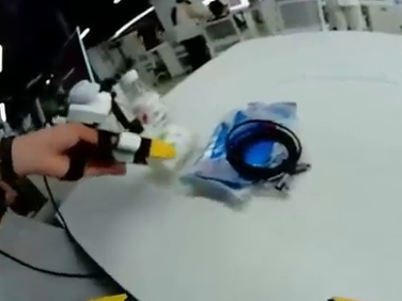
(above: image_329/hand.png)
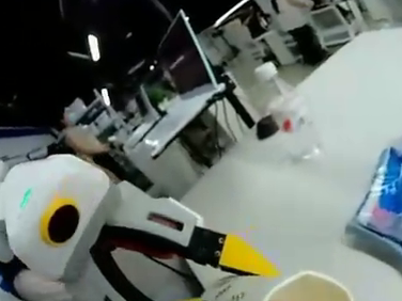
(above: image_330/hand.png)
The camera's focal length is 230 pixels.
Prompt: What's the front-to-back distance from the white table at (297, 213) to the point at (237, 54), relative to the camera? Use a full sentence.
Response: The depth offset of the point at (237, 54) relative to the white table at (297, 213) is 4.536m.

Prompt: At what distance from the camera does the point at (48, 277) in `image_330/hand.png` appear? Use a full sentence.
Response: The point at (48, 277) in `image_330/hand.png` appears at a camera distance of 0.095m.

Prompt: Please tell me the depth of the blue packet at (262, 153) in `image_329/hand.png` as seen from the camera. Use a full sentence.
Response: From the lens, the blue packet at (262, 153) in `image_329/hand.png` is about 0.316m away.

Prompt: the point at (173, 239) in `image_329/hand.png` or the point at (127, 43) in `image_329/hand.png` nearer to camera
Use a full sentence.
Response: In the depth comparison of the point at (173, 239) in `image_329/hand.png` and the point at (127, 43) in `image_329/hand.png`, the closer one is the point at (173, 239) in `image_329/hand.png`.

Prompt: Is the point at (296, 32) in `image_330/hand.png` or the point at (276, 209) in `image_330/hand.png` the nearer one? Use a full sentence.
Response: Measured from the camera, the closer of the point at (296, 32) in `image_330/hand.png` and the point at (276, 209) in `image_330/hand.png` is the point at (276, 209) in `image_330/hand.png`.

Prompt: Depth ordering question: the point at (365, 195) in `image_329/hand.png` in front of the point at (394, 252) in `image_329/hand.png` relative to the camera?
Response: no

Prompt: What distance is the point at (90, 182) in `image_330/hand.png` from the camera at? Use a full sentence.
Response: The camera's distance to the point at (90, 182) in `image_330/hand.png` comes out to 0.115m.

